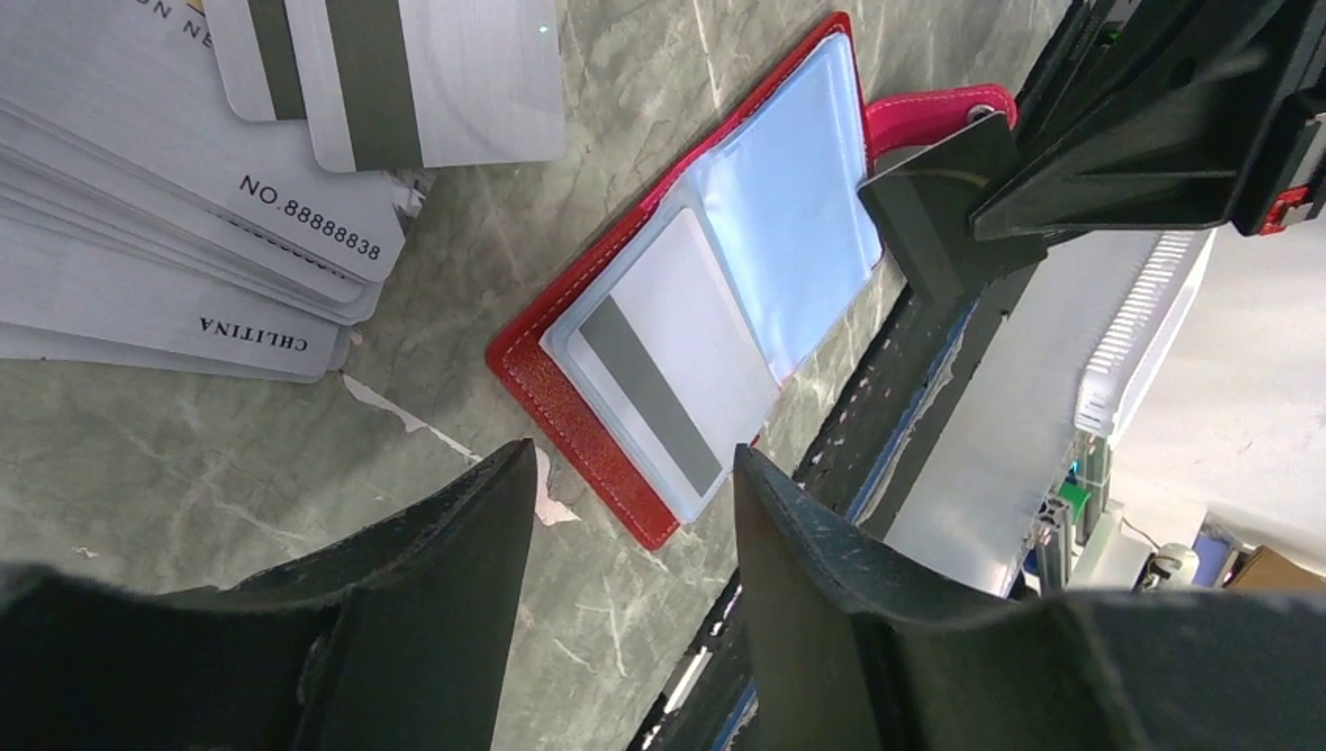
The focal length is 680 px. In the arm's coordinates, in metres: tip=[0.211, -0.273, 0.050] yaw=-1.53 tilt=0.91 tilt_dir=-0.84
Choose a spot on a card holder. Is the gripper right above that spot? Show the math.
Card holder: pixel (523, 363)
Where the gripper would land: (533, 408)
Gap right in the picture ≈ -0.002 m
Gap up in the picture ≈ 0.013 m
Picture right, in the arm's axes = (cos(yaw), sin(yaw)) = (cos(-1.53), sin(-1.53)) = (0.041, -0.999)
Picture up, in the arm's axes = (-sin(yaw), cos(yaw)) = (0.999, 0.041)
Move = gap right * picture right + gap up * picture up = -0.002 * (0.041, -0.999) + 0.013 * (0.999, 0.041) = (0.013, 0.003) m
Goal = tip + move = (0.211, -0.273) + (0.013, 0.003) = (0.224, -0.270) m
Length of the move = sqrt(0.013^2 + 0.003^2) = 0.013 m
Lined up (within 0.02 m)? 0.013 < 0.02, so yes
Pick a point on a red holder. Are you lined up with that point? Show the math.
Red holder: pixel (909, 121)
Where the gripper would land: (533, 408)
Gap right in the picture ≈ 0.162 m
Gap up in the picture ≈ 0.071 m
Picture right, in the arm's axes = (cos(yaw), sin(yaw)) = (cos(-1.53), sin(-1.53)) = (0.041, -0.999)
Picture up, in the arm's axes = (-sin(yaw), cos(yaw)) = (0.999, 0.041)
Move = gap right * picture right + gap up * picture up = 0.162 * (0.041, -0.999) + 0.071 * (0.999, 0.041) = (0.078, -0.159) m
Goal = tip + move = (0.211, -0.273) + (0.078, -0.159) = (0.289, -0.432) m
Length of the move = sqrt(0.078^2 + (-0.159)^2) = 0.177 m
Lined up (within 0.02 m)? 0.177 >= 0.02, so no
